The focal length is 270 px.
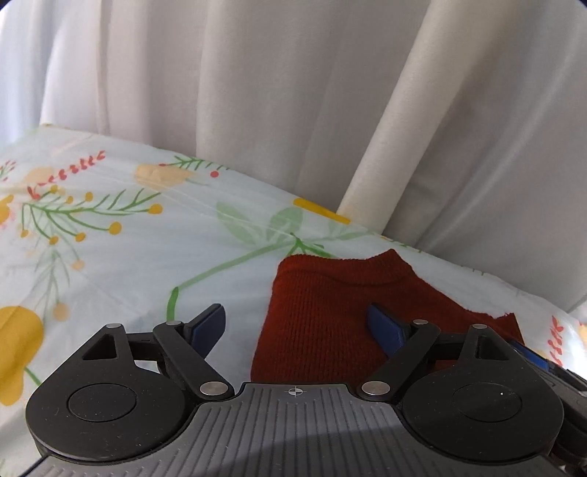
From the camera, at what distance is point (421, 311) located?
155mm

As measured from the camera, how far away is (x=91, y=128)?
12.58 inches

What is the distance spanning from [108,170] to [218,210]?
147mm

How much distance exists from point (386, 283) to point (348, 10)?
0.781 ft

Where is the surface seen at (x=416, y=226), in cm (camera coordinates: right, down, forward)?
(14.9, -2.1, 32.2)

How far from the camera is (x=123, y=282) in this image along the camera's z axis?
0.171 m

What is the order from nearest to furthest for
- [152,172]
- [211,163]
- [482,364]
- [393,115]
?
[482,364]
[393,115]
[152,172]
[211,163]

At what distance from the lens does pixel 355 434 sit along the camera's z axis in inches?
1.81

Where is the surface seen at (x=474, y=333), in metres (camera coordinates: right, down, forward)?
(0.065, 0.033, 0.082)

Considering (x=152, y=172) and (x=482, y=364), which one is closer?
(x=482, y=364)

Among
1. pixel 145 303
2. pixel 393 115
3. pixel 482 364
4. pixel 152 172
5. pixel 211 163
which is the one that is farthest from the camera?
pixel 211 163

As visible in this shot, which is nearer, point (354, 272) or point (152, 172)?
point (354, 272)

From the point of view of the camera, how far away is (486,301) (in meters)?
0.235

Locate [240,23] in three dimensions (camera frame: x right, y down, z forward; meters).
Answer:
(-0.054, -0.211, 0.202)

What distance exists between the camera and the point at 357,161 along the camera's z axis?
283mm

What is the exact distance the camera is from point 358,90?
236 millimetres

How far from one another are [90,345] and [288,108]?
0.264 m

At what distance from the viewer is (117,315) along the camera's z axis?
0.152 meters

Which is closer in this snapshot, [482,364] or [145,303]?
[482,364]

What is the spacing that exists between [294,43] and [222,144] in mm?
141

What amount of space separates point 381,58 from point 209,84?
0.583 feet

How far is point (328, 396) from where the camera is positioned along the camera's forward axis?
0.193 ft

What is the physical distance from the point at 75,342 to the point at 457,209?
388 mm
